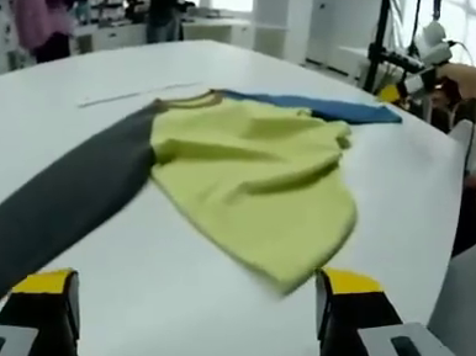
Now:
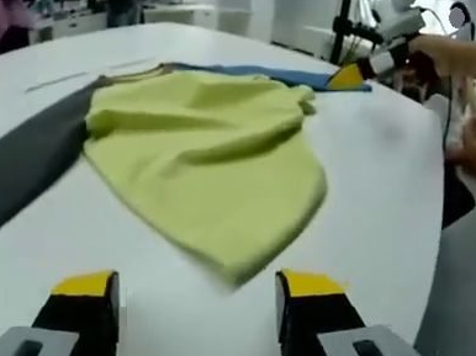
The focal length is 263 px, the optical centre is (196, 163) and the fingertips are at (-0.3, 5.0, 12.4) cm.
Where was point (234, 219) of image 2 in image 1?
[284, 242]
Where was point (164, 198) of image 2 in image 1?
[228, 222]
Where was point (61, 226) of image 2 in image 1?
[139, 241]
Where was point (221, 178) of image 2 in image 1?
[274, 207]
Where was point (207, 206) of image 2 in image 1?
[263, 231]
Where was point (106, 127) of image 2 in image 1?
[170, 154]
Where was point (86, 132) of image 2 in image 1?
[155, 158]
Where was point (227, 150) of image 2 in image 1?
[279, 183]
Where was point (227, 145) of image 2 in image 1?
[279, 178]
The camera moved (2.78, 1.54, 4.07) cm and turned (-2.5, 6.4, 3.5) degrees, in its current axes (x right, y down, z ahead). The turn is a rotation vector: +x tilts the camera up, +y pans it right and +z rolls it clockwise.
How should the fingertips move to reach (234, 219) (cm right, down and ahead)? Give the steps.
Match in image 1: (284, 242)
Lens distortion: too large to triangulate
Estimated depth ≈ 17.3 cm
Right of the camera ≈ 2.6 cm
Down from the camera ≈ 3.8 cm
Offset = (right, down, depth) - fingertips = (2.6, 3.8, 17.3) - (-0.3, 5.0, 12.4) = (2.9, -1.2, 4.9) cm
Between the fingers? no
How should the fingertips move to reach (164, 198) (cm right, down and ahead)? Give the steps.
Match in image 1: (228, 222)
Lens distortion: small
Corrected for the turn = (228, 222) rotated by (2.5, -6.4, -3.5) degrees = (201, 209)
Parallax in x = 201 - 164 = 37 px
Pixels from centre = 201 - 196 = 5 px
Depth = (focal length · move right - pixels from centre · move ahead) / parallax = (263 · 2.78 - 5 · 4.07) / 37 = (731.14 - 20.35) / 37 = 710.79 / 37 = 19.2 cm
Right of the camera = (x - centre x) · depth / focal length = (164 - 196) · 19.2 / 263 = -2.3 cm
Down from the camera = (y - centre y) · depth / focal length = (198 - 163) · 19.2 / 263 = 2.6 cm
Offset = (right, down, depth) - fingertips = (-2.3, 2.6, 19.2) - (-0.3, 5.0, 12.4) = (-2.0, -2.4, 6.8) cm
Between the fingers? no
